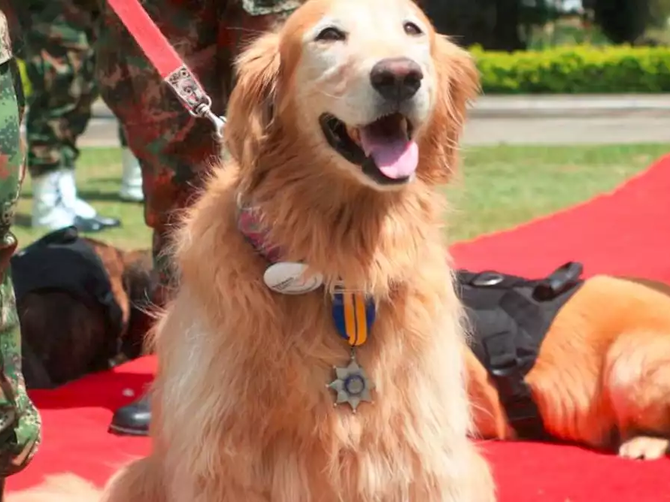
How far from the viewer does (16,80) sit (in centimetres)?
258

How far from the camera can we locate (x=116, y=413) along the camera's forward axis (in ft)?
13.8

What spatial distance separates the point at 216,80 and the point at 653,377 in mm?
1928

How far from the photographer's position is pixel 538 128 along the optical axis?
1623 cm

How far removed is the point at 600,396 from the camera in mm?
4013

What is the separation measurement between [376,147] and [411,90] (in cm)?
18

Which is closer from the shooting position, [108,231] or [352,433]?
[352,433]

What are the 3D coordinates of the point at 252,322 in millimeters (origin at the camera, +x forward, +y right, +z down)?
(2757, -203, 174)

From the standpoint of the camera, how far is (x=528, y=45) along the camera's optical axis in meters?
30.2

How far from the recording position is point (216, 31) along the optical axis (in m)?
4.18

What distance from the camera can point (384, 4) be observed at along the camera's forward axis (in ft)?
9.56

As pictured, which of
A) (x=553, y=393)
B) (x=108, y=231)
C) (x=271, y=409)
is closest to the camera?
(x=271, y=409)

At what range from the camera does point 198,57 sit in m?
4.17

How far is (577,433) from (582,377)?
0.20 meters

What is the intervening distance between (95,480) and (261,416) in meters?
1.16

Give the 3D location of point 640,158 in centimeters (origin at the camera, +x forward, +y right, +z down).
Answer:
(1199, 325, -98)

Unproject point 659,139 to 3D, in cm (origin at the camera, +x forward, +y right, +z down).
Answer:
(1437, 415, -143)

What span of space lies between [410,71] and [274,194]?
491 millimetres

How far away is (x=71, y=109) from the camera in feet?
26.4

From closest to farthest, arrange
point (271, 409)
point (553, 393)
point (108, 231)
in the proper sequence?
point (271, 409) < point (553, 393) < point (108, 231)

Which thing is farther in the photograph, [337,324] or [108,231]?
[108,231]

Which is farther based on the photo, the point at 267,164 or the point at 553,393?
the point at 553,393

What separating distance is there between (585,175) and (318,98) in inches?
329
